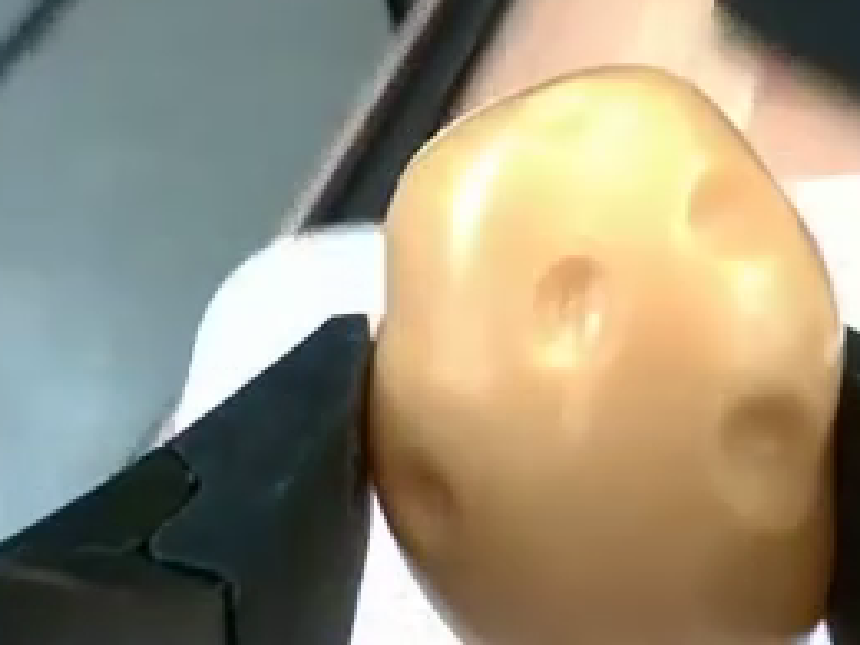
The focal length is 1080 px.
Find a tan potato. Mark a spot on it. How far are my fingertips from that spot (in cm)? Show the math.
Where the fingertips would meet: pixel (588, 366), depth ≈ 11.0 cm
Tan potato: pixel (606, 339), depth ≈ 7.9 cm
Ahead = object depth − fingertip depth = 7.9 − 11.0 = -3.1 cm
Right of the fingertips ≈ -0.2 cm
Down from the fingertips ≈ -0.7 cm
Straight-line distance = √(ahead² + right² + down²) = √((-3.1)² + (-0.2)² + (-0.7)²) = 3.2 cm
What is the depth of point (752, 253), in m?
0.082
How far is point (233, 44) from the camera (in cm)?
180.5
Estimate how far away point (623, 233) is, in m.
0.080
